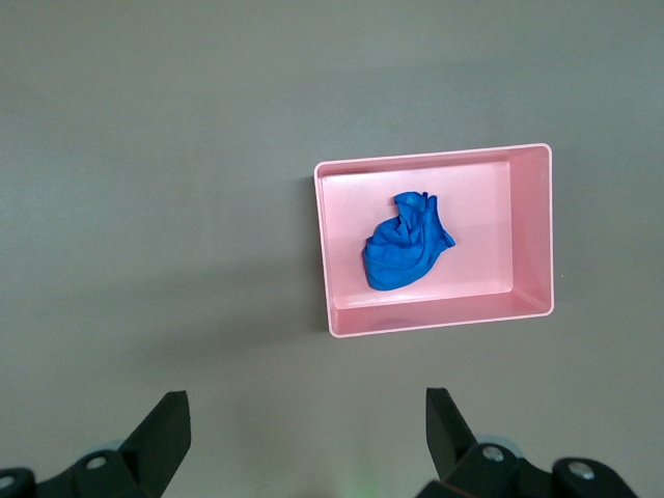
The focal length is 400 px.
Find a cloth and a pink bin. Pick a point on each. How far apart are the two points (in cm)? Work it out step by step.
Cloth: at (405, 248), depth: about 61.9 cm
Pink bin: at (494, 275), depth: about 65.7 cm
Offset in the image plane: about 16.0 cm
Depth offset = 65.7 - 61.9 = 3.8 cm
Total distance = sqrt(offset in the image plane^2 + depth offset^2) = sqrt(16.0^2 + 3.8^2) = 16.4 cm
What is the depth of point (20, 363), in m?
0.65
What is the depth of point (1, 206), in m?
0.61
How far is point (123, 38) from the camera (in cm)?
58.1
